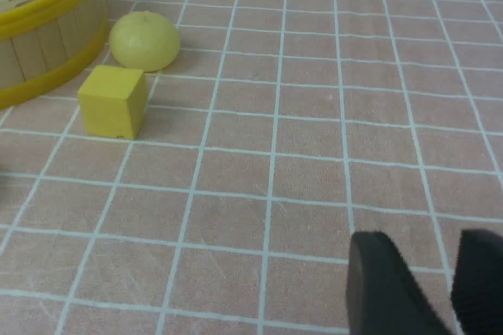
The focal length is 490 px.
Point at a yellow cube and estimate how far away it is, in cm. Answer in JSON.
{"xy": [112, 93], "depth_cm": 31.4}
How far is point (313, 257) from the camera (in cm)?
26.7
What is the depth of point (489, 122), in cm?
34.9
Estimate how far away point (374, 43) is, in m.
0.43
